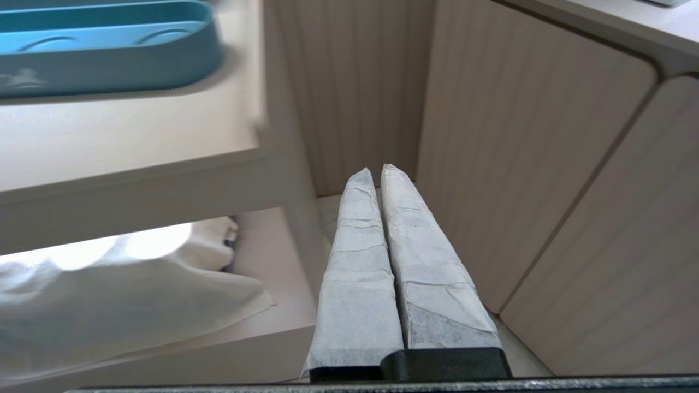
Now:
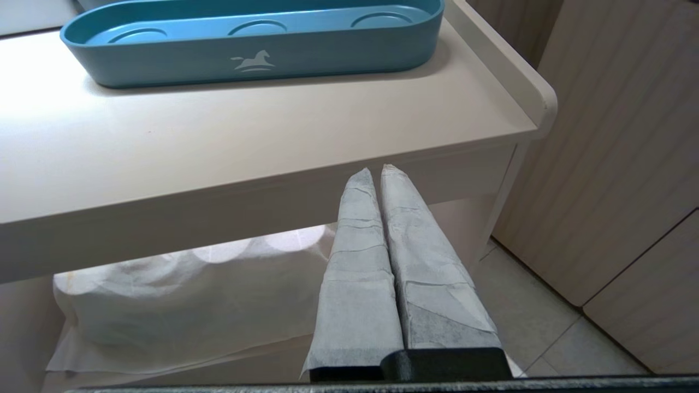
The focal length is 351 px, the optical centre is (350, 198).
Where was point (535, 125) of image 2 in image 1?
[254, 144]
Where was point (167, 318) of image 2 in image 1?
[35, 324]
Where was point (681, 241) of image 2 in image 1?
[560, 249]
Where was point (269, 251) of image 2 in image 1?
[125, 259]
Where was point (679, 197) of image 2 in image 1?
[552, 205]
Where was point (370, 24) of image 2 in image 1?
[156, 40]
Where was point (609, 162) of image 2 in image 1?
[495, 169]
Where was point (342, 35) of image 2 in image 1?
[92, 54]
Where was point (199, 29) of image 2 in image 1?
out of view
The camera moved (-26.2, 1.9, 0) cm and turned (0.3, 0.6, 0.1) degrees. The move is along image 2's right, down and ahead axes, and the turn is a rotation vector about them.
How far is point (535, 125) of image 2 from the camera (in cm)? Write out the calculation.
In image 1: (254, 144)
Lens distortion: small
Corrected for the turn = (254, 144) rotated by (-0.3, -0.6, -0.1) degrees = (250, 146)
Disparity in x = 250 - 535 = -285 px
Pixels from centre = 250 - 350 = -100 px
Depth = (focal length * move right - pixels from centre * move ahead) / disparity = (351 * (-26.2) - (-100) * 0) / (-285) = (-9196.2 - 0) / (-285) = -9196.2 / (-285) = 32.3 cm
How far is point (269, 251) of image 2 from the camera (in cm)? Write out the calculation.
In image 1: (125, 259)
Lens distortion: small
Corrected for the turn = (125, 259) rotated by (-0.3, -0.6, -0.1) degrees = (120, 262)
Disparity in x = 120 - 269 = -149 px
Pixels from centre = 120 - 350 = -230 px
Depth = (focal length * move right - pixels from centre * move ahead) / disparity = (351 * (-26.2) - (-230) * 0) / (-149) = (-9196.2 - 0) / (-149) = -9196.2 / (-149) = 61.7 cm
